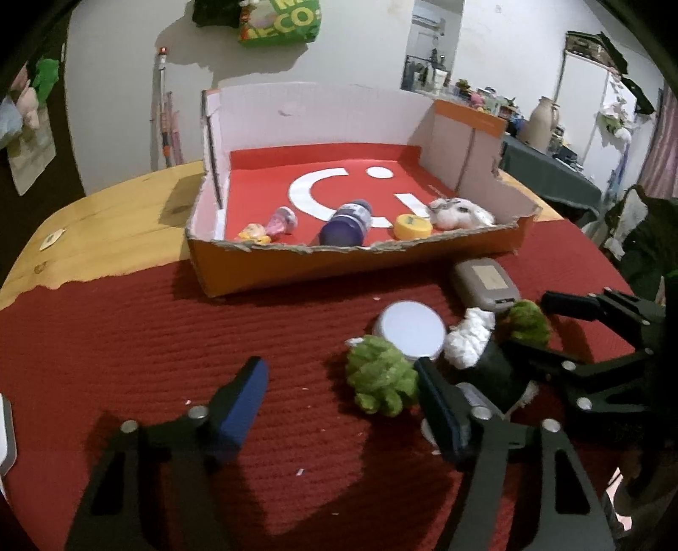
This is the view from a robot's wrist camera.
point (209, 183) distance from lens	17.4 cm.
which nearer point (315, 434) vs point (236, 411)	Point (236, 411).
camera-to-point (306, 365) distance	13.2 cm.
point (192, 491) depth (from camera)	4.0 cm.
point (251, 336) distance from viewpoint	13.9 cm.
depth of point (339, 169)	30.0 cm.
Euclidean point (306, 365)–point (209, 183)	15.7 cm.
